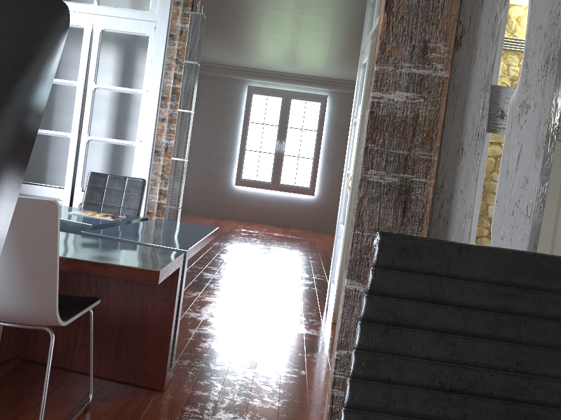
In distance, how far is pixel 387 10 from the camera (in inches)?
52.3

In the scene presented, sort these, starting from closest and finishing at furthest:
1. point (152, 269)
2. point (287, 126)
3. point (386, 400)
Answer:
point (386, 400)
point (152, 269)
point (287, 126)

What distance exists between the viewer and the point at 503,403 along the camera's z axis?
1.04 meters

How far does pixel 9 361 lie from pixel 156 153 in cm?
220

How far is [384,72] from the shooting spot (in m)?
1.34

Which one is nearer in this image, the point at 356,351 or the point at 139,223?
the point at 356,351

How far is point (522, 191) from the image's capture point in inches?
54.9

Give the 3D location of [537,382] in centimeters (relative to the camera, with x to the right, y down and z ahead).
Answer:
(47, 31, 105)

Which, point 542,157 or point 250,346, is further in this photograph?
point 250,346

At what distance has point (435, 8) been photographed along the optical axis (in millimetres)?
1325

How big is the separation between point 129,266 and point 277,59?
26.1 ft

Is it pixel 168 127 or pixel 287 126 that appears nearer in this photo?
pixel 168 127

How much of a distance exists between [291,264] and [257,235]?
253 cm

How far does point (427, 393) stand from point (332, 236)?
9596mm

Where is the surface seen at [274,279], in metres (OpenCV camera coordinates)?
(-0.06, 0.70, 5.75)

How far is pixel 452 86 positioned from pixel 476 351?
0.65m

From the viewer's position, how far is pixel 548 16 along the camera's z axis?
53.6 inches

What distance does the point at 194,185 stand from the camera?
11.2 meters

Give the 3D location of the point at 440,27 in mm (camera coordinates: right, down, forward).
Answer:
(381, -435, 1328)

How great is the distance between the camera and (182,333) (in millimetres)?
3606

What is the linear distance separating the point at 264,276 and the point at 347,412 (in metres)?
4.80

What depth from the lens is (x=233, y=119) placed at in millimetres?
11082

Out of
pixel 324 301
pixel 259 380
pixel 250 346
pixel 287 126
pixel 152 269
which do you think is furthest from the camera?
pixel 287 126
